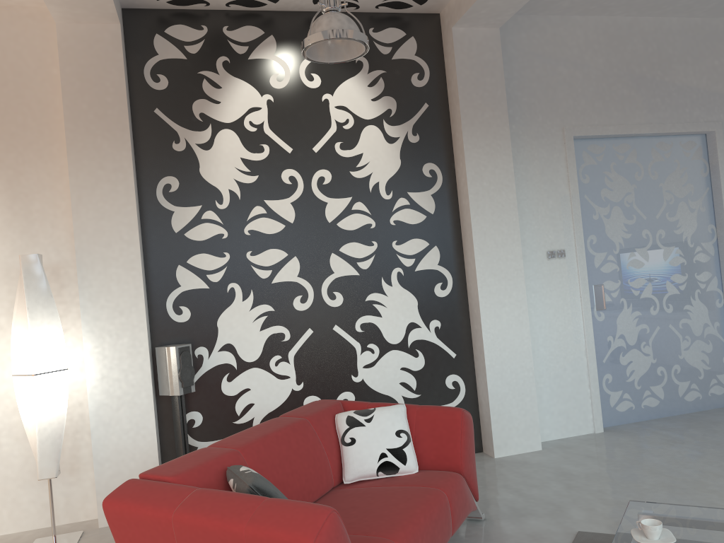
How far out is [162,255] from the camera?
4.41 m

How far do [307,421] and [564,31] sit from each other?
3.97m

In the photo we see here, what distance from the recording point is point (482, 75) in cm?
486

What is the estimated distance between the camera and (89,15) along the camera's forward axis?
4049 millimetres

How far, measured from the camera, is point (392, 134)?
4868mm

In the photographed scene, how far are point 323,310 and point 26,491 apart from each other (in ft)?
7.57

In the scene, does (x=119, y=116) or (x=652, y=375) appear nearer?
(x=119, y=116)

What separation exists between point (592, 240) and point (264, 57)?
3.09 m

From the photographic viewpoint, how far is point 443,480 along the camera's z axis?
10.2ft

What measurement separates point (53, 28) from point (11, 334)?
2104 millimetres

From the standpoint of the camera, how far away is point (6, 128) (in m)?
4.20

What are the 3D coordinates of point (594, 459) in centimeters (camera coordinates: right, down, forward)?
(166, 134, 447)

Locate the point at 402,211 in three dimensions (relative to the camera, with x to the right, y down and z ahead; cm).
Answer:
(32, -46, 486)

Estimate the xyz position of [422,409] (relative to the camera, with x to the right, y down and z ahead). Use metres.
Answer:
(0.34, 0.76, 3.49)

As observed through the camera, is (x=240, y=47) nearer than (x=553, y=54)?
Yes

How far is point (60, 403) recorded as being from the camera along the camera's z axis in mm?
3839

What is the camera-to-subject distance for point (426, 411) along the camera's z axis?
3.46 meters

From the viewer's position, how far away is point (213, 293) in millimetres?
4482

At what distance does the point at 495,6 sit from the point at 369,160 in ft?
4.66

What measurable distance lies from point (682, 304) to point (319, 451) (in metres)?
3.90

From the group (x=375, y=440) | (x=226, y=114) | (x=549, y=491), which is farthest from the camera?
(x=226, y=114)

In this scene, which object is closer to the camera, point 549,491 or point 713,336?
point 549,491

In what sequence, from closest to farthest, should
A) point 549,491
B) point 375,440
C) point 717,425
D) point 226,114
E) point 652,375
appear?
1. point 375,440
2. point 549,491
3. point 226,114
4. point 717,425
5. point 652,375
